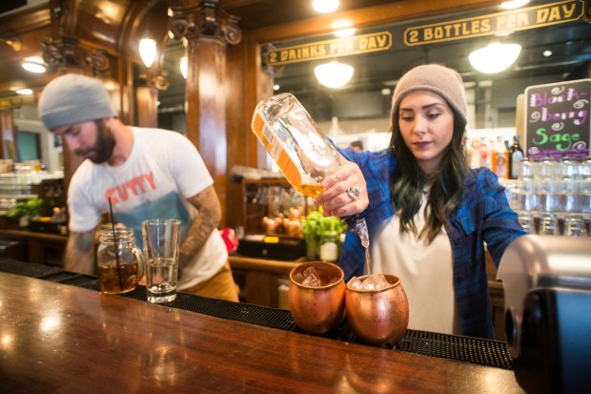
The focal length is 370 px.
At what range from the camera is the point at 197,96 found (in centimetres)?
330

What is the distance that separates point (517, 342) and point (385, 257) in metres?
0.86

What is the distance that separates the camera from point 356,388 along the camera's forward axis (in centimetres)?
62

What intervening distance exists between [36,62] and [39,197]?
179 cm

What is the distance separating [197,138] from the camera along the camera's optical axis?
3.32 m

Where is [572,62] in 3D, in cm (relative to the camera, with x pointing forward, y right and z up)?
(601, 445, 216)

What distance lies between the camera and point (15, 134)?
280 inches

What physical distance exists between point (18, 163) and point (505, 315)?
724cm

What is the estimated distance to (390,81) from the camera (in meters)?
7.33

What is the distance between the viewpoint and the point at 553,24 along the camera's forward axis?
2809 mm

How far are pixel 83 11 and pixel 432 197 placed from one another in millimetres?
4134

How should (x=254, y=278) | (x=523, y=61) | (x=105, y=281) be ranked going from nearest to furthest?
(x=105, y=281) → (x=254, y=278) → (x=523, y=61)

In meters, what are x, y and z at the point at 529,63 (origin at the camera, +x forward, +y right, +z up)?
(6.12, 3.83, 2.18)

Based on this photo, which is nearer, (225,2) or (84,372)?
(84,372)

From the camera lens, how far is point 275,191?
350cm

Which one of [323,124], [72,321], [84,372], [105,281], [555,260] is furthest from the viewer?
[323,124]

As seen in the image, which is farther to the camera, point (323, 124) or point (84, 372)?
point (323, 124)

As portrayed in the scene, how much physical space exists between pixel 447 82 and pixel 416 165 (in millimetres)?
323

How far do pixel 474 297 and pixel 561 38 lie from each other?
592 cm

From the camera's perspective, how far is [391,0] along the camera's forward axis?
10.2ft

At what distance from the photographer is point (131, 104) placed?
14.6 feet

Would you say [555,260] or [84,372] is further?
[84,372]

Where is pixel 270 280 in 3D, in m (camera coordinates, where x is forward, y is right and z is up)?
(3.07, -0.21, -0.69)
